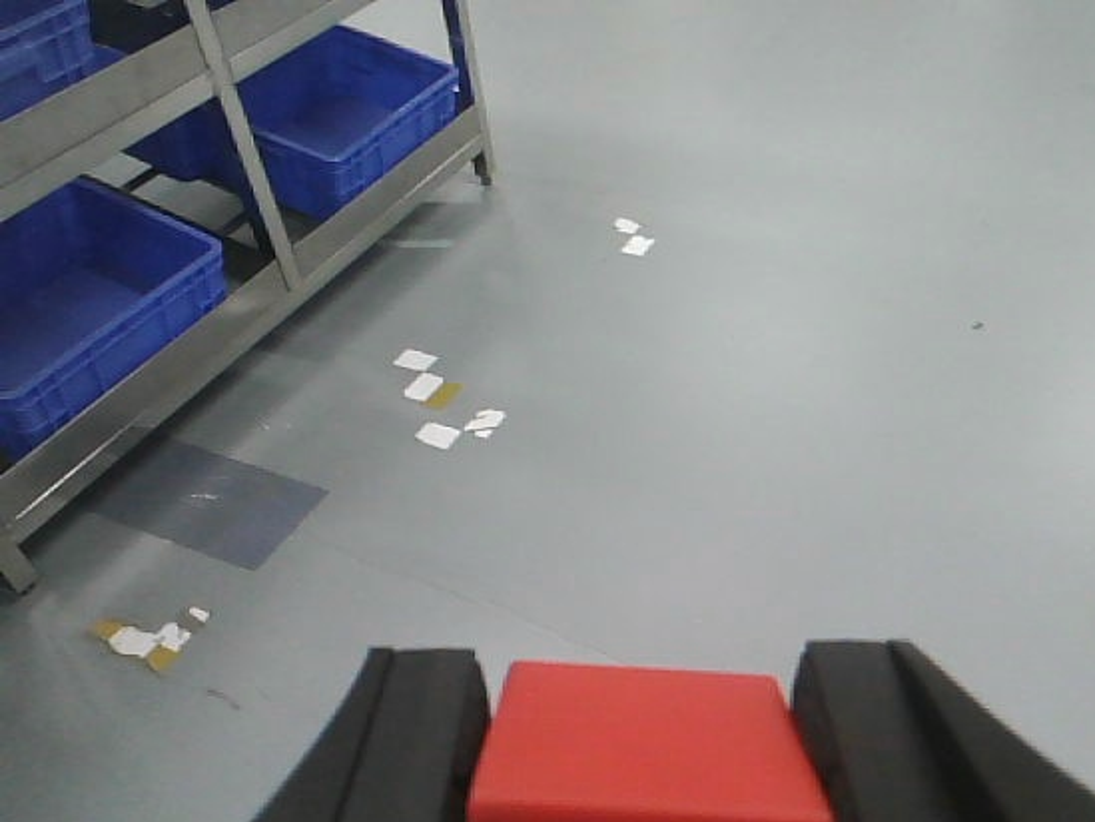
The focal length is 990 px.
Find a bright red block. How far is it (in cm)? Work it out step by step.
Location: (651, 807)
Edge pixels: (467, 809), (830, 809)
Apparent span = 830 − 467 = 363 px
Physical span ≈ 3.6 cm
Distance = focal length × physical span ÷ apparent span = 990 × 3.6 ÷ 363 = 9.8 cm
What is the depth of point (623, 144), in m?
2.288
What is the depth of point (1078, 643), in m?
1.222
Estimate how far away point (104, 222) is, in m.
1.644
